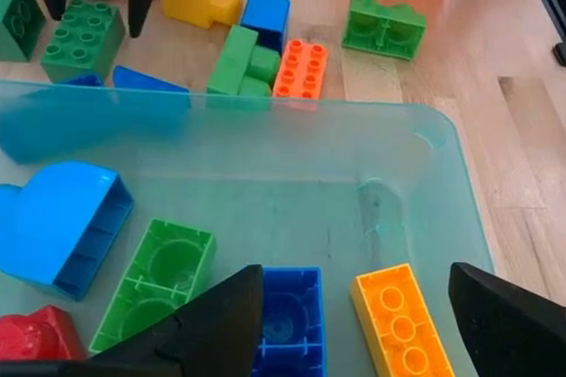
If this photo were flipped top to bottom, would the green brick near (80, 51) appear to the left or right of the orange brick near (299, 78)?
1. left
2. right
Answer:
1.
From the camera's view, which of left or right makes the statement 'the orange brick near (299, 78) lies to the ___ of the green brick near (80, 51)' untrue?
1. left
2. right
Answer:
1.
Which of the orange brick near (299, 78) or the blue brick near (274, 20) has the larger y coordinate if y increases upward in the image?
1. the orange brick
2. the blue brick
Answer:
2.
